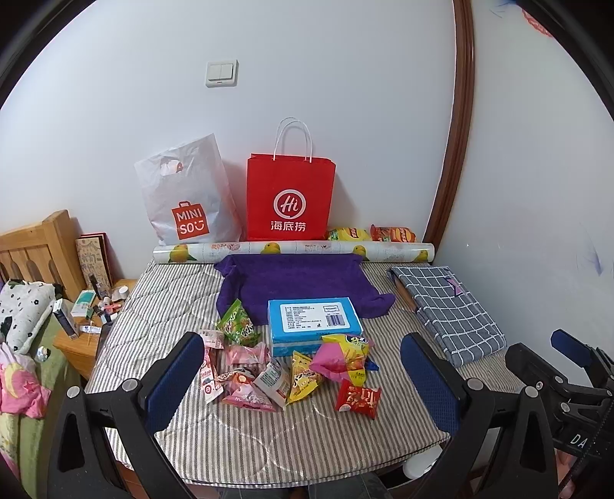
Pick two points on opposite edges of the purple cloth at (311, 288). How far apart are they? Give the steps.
Real span: about 34.7 cm
Edge pixels: (220, 290), (376, 288)
Apparent span = sqrt((376 - 220)^2 + (290 - 288)^2) = 156 px
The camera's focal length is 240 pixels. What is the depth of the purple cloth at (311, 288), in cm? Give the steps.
Depth = focal length * real span / apparent span = 240 * 34.7 / 156 = 53.4 cm
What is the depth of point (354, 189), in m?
0.737
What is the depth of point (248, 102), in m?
0.532
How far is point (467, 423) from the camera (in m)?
0.046
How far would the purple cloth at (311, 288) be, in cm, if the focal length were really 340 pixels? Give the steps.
Depth = focal length * real span / apparent span = 340 * 34.7 / 156 = 75.6 cm
